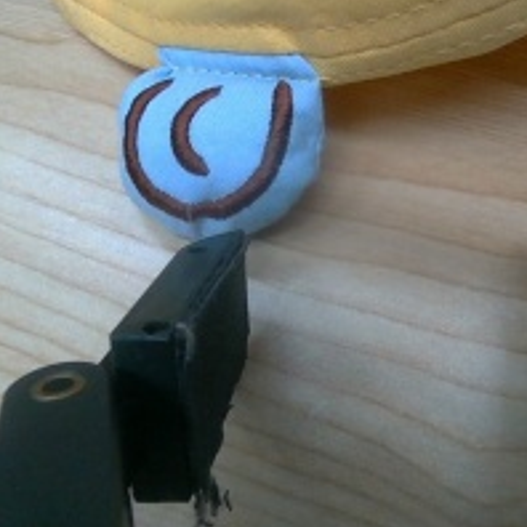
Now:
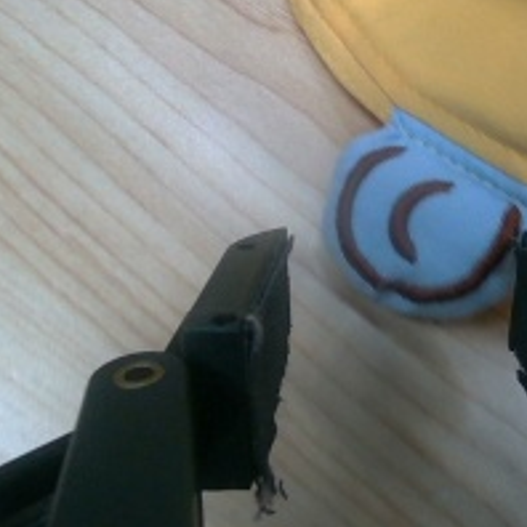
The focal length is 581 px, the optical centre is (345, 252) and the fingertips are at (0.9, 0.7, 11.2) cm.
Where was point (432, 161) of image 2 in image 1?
[200, 77]
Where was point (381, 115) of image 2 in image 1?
[153, 64]
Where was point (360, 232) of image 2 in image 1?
[151, 168]
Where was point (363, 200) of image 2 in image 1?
[145, 137]
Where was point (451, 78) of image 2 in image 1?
out of view
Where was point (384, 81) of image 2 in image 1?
[140, 28]
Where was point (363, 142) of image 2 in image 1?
[134, 87]
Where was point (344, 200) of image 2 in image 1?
[128, 145]
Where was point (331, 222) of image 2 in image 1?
[125, 173]
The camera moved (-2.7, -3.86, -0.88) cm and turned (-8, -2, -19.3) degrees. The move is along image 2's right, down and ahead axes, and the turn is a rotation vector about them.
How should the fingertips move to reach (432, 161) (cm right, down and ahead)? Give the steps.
Match in image 1: (200, 77)
Lens distortion: small
Without the rotation = (200, 77) rotated by (8, 2, 19.3) degrees = (296, -51)
Disparity in y = -51 - 161 = -212 px
Pixels from centre = -51 - 252 = -303 px
Depth = (focal length * move down - pixels from centre * move ahead) / disparity = (581 * (-3.86) - (-303) * (-0.88)) / (-212) = (-2242.66 - 266.64) / (-212) = -2509.3 / (-212) = 11.8 cm
Right of the camera = (x - centre x) * depth / focal length = (432 - 345) * 11.8 / 581 = 1.8 cm
Down from the camera = (y - centre y) * depth / focal length = (161 - 252) * 11.8 / 581 = -1.8 cm
Offset = (right, down, depth) - fingertips = (1.8, -1.8, 11.8) - (0.9, 0.7, 11.2) = (0.9, -2.5, 0.6) cm
Between the fingers? no
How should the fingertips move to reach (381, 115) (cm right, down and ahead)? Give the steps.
Match in image 1: (153, 64)
Lens distortion: small
Without the rotation = (153, 64) rotated by (8, 2, 19.3) degrees = (254, -81)
Disparity in y = -81 - 115 = -196 px
Pixels from centre = -81 - 252 = -333 px
Depth = (focal length * move down - pixels from centre * move ahead) / disparity = (581 * (-3.86) - (-333) * (-0.88)) / (-196) = (-2242.66 - 293.04) / (-196) = -2535.7 / (-196) = 12.9 cm
Right of the camera = (x - centre x) * depth / focal length = (381 - 345) * 12.9 / 581 = 0.8 cm
Down from the camera = (y - centre y) * depth / focal length = (115 - 252) * 12.9 / 581 = -3.0 cm
Offset = (right, down, depth) - fingertips = (0.8, -3.0, 12.9) - (0.9, 0.7, 11.2) = (-0.1, -3.7, 1.7) cm
Between the fingers? no
